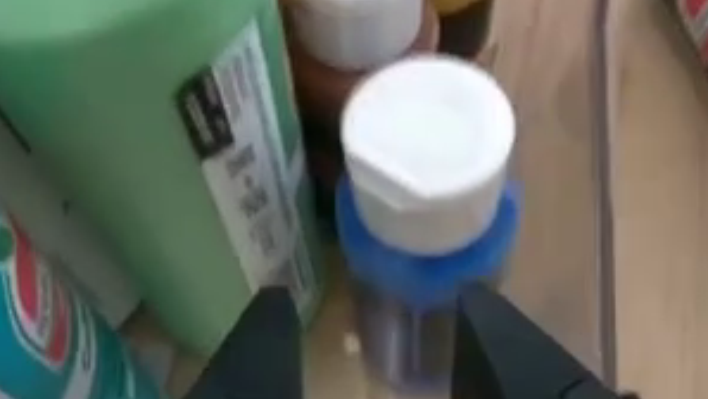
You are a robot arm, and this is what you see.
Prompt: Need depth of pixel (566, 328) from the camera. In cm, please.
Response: 21.2 cm

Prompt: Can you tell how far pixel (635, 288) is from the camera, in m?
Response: 0.216 m

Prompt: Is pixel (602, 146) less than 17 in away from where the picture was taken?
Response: yes

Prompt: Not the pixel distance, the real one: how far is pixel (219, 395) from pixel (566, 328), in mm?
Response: 156 mm

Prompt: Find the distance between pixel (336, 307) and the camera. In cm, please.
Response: 21.6 cm

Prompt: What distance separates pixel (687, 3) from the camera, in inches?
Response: 9.0 in

